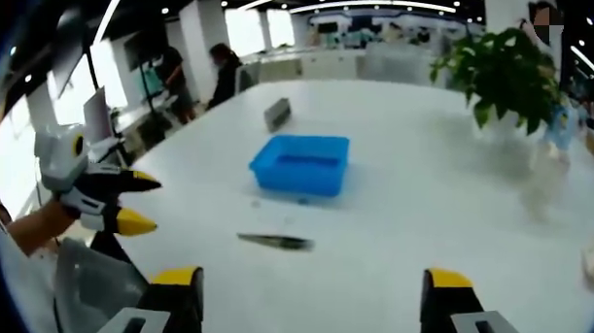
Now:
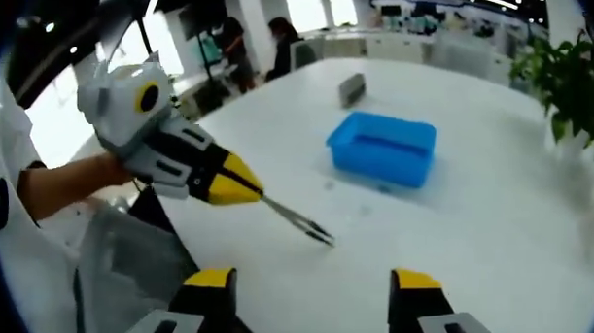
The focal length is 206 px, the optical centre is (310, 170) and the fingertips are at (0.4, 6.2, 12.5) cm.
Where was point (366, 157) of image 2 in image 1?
[286, 175]
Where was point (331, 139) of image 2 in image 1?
[254, 162]
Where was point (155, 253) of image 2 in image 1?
[116, 281]
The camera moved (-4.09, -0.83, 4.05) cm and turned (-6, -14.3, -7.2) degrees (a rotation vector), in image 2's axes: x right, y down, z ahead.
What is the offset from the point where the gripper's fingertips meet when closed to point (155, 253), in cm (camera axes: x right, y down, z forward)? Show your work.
Match in image 1: (116, 281)
Lens distortion: too large to triangulate
Depth ≈ 22.5 cm
Right of the camera ≈ -23.3 cm
Down from the camera ≈ 12.5 cm
From the fingertips = (right, down, depth) - fingertips = (-23.3, 12.5, 22.5) - (0.4, 6.2, 12.5) = (-23.7, 6.3, 10.0) cm
Between the fingers? no
